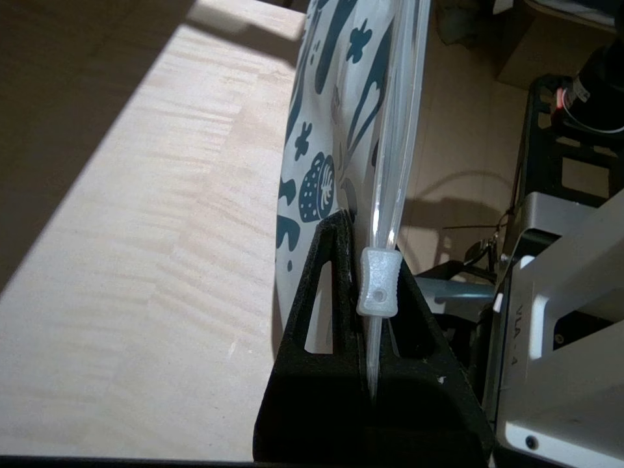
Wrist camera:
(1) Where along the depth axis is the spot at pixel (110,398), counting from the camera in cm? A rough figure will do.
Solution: 22
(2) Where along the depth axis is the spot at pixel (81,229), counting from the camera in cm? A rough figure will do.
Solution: 26
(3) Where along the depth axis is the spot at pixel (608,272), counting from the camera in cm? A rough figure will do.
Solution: 32
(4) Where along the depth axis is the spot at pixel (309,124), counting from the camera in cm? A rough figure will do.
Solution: 19
